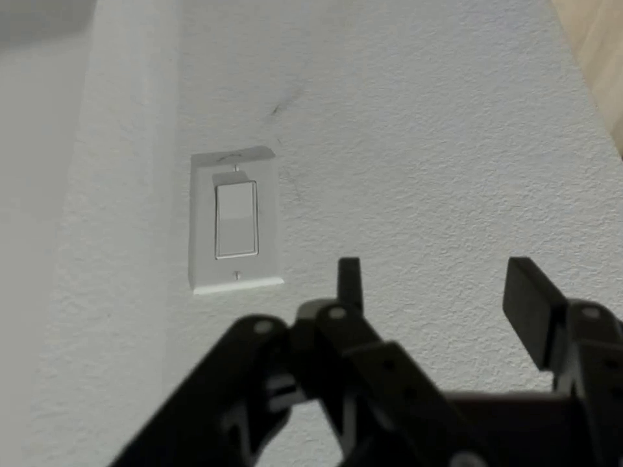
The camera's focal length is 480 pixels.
### The light switch at [235, 224] or the point at [620, 116], which one's closer? Answer in a sentence.
The light switch at [235, 224] is closest.

### How much farther from the viewer is the point at [413, 119] than the point at [574, 342] in mm? Tell me briefly.
298 mm farther.

### What distance is the point at [226, 163] from the camera at in mm? Tell me briefly.
409 mm or so.

### Of the point at [398, 52] and the point at [503, 365], which sits deeper in the scene? Answer in a sentence.
The farther one is the point at [398, 52].

